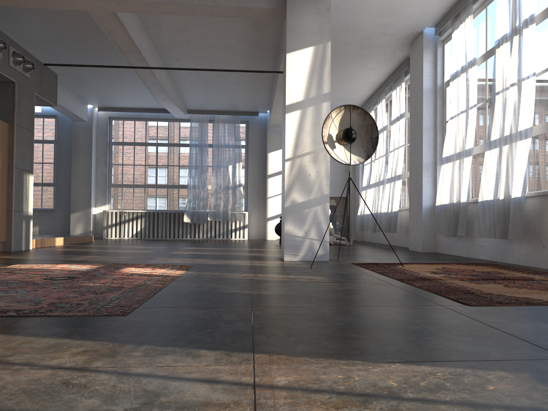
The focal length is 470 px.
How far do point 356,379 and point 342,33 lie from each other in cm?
820

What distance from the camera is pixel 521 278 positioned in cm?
427

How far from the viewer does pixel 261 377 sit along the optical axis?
1433 millimetres

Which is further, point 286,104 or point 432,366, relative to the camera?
point 286,104

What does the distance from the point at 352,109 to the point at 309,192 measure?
1178mm

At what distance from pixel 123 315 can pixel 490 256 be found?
544 cm

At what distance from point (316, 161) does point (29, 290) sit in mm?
3841

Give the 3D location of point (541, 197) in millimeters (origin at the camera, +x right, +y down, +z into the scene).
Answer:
(2803, -212, 5375)

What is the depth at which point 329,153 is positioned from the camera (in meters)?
5.58

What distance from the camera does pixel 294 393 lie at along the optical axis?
1299mm

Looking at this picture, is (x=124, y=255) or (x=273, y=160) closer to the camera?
(x=124, y=255)

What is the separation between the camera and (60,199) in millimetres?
14424

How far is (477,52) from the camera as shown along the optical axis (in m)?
7.20

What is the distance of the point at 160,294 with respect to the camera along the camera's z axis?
3.10 metres

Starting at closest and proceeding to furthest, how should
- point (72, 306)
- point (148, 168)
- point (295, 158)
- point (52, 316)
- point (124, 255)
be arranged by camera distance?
point (52, 316) → point (72, 306) → point (295, 158) → point (124, 255) → point (148, 168)

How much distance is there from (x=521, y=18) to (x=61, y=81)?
10455 mm

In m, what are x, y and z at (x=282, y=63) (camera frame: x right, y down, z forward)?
(-0.22, -2.83, 8.84)

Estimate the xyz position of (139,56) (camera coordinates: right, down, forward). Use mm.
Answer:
(-2803, -2884, 8573)

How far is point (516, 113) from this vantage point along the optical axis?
581cm

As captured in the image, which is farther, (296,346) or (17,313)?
(17,313)

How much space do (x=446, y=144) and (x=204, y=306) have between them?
621 cm

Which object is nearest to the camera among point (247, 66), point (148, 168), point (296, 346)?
point (296, 346)

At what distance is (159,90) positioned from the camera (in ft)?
35.2
